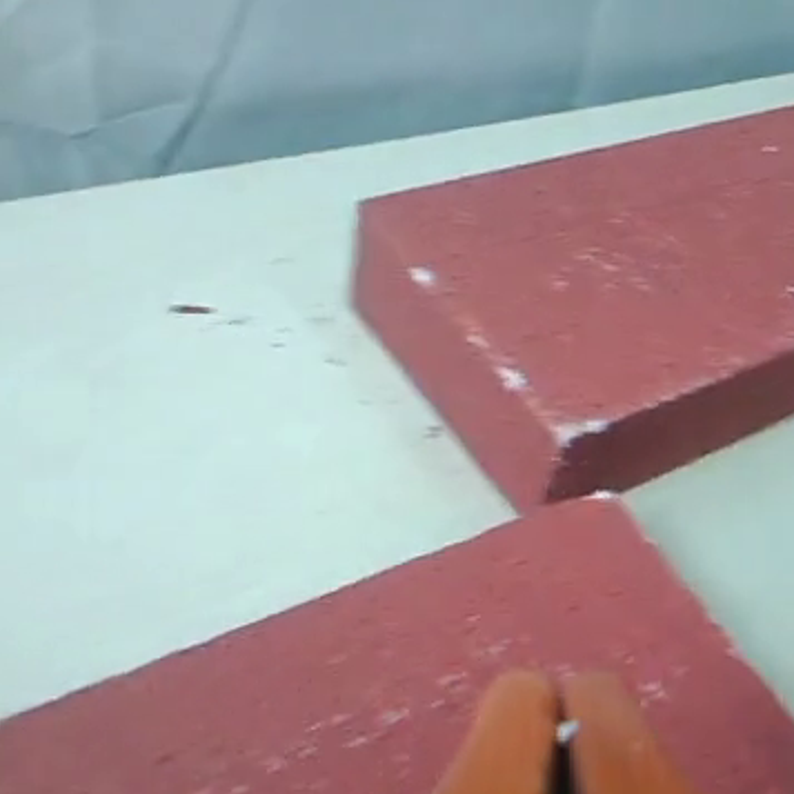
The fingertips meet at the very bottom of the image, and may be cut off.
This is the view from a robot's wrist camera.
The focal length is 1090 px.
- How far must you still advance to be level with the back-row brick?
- 32.0 centimeters.
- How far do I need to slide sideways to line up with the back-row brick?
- Right by 8.5 centimeters.
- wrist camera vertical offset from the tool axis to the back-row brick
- Up by 0.2 centimeters.
